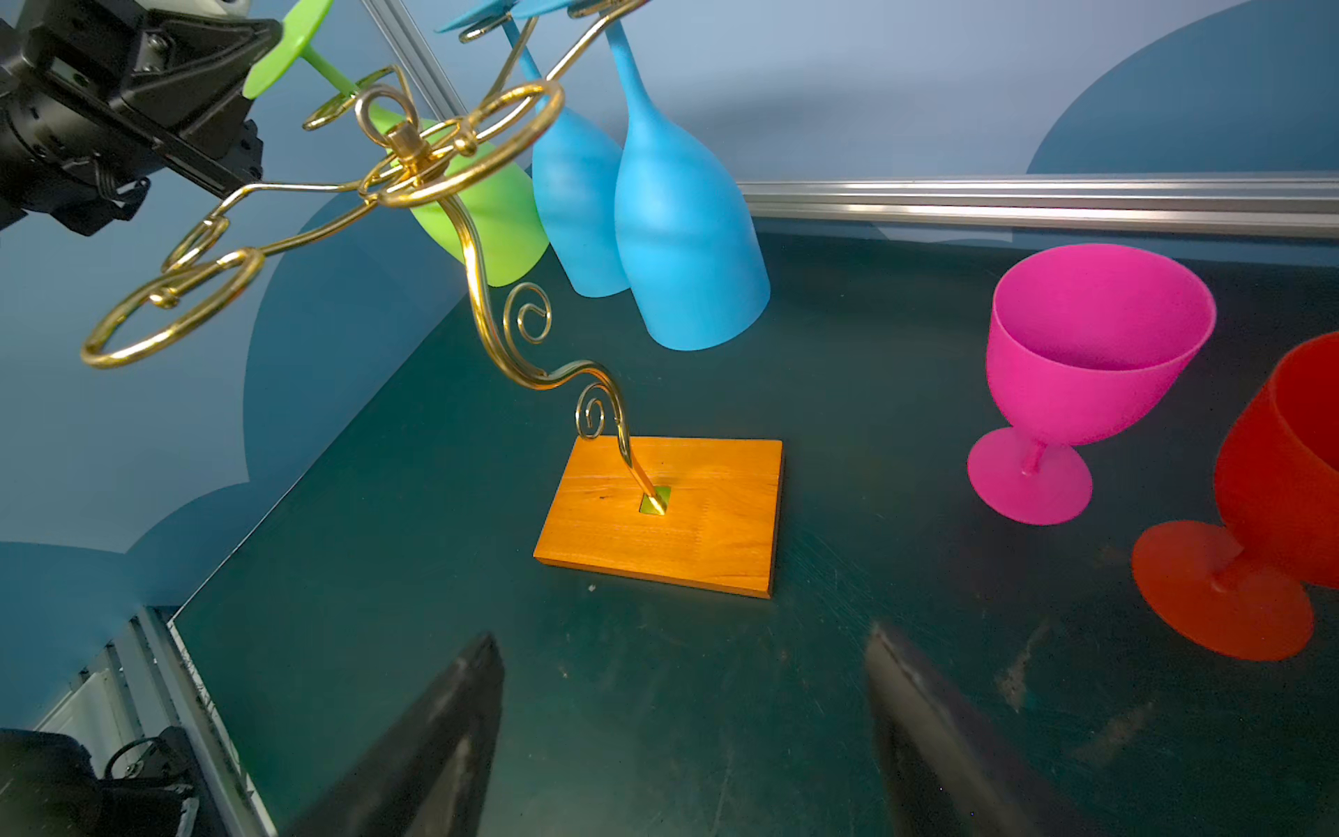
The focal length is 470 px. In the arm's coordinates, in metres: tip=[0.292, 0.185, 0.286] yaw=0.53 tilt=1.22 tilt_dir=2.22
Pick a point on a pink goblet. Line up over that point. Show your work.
Pink goblet: at (1104, 318)
Where the gripper would land: (807, 775)
Offset right in the picture ≈ 0.214 m
Offset up in the picture ≈ 0.176 m
Picture right, in the arm's axes = (cos(yaw), sin(yaw)) = (cos(0.53), sin(0.53)) = (0.863, 0.506)
Picture up, in the arm's axes = (-sin(yaw), cos(yaw)) = (-0.506, 0.863)
Move = offset right * picture right + offset up * picture up = 0.214 * (0.863, 0.506) + 0.176 * (-0.506, 0.863) = (0.096, 0.260) m
Target = tip + move = (0.292, 0.185) + (0.096, 0.260) = (0.388, 0.445) m
Length of the move = sqrt(0.096^2 + 0.260^2) = 0.277 m
Lined up already (within 0.02 m)? 0.277 >= 0.02, so no
